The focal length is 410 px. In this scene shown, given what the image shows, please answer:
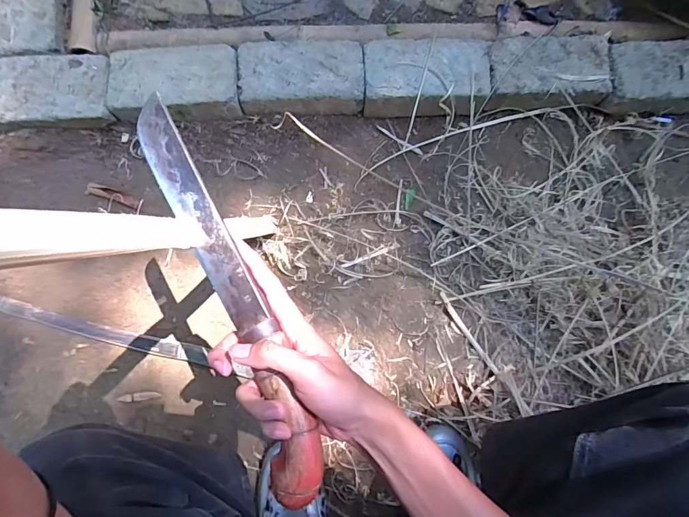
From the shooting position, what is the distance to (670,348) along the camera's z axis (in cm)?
62.7

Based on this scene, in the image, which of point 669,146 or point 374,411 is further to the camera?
point 669,146

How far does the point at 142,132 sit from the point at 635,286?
70.1cm

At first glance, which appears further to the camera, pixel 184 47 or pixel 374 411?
pixel 184 47

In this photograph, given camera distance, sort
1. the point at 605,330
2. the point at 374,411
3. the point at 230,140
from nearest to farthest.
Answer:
1. the point at 374,411
2. the point at 605,330
3. the point at 230,140

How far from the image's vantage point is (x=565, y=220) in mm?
693

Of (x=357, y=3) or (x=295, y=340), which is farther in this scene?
(x=357, y=3)

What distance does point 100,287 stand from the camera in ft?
2.20

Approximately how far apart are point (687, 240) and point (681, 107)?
9.63 inches

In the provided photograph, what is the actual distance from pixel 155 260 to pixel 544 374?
0.67 meters

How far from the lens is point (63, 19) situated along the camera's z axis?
693 mm

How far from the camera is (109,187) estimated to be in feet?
2.29

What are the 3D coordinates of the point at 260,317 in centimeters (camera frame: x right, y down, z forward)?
(-6.7, 4.7, 32.6)

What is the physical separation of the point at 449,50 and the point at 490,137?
167 millimetres

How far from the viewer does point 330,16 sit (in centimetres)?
72.9

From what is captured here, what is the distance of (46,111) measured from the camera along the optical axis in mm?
659

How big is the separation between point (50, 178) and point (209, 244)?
0.54 meters

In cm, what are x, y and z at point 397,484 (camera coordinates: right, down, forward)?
(4.1, 17.6, 32.1)

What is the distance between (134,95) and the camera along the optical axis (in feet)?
2.19

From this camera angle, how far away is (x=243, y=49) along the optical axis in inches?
26.92

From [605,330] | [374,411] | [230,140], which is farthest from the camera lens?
[230,140]

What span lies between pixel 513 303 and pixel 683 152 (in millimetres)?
419

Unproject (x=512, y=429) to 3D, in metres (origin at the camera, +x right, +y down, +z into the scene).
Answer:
(0.211, 0.215, 0.522)
